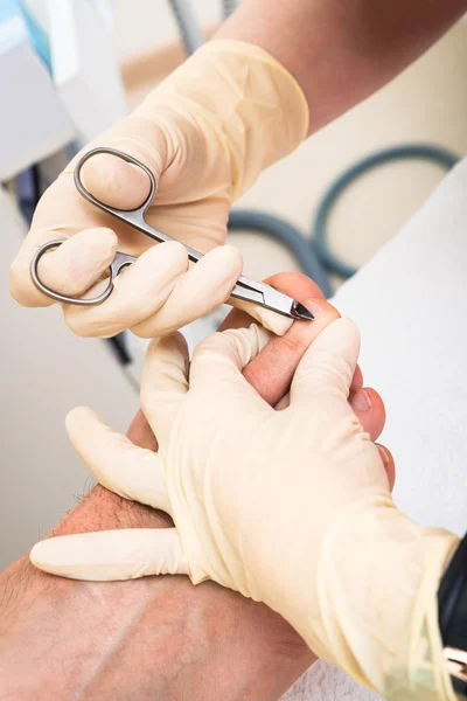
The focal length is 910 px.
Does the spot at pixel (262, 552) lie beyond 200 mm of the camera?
yep
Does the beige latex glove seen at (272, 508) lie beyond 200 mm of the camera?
yep
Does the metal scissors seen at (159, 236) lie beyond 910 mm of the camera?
nope
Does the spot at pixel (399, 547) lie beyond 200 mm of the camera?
yep
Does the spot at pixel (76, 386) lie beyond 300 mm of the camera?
yep
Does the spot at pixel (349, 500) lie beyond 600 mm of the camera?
nope
